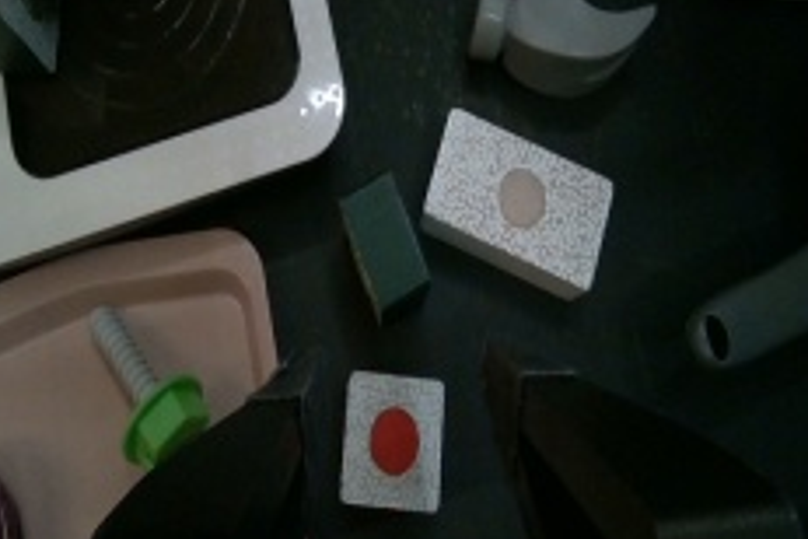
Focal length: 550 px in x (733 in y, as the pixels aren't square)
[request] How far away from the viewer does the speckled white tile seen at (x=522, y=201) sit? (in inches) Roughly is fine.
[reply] 8
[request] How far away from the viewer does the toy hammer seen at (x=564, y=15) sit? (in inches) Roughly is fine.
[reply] 8
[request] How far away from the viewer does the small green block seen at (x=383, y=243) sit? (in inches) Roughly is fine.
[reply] 8
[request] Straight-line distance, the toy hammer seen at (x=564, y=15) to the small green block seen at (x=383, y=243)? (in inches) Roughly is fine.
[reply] 4
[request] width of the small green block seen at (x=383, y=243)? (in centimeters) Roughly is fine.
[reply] 2
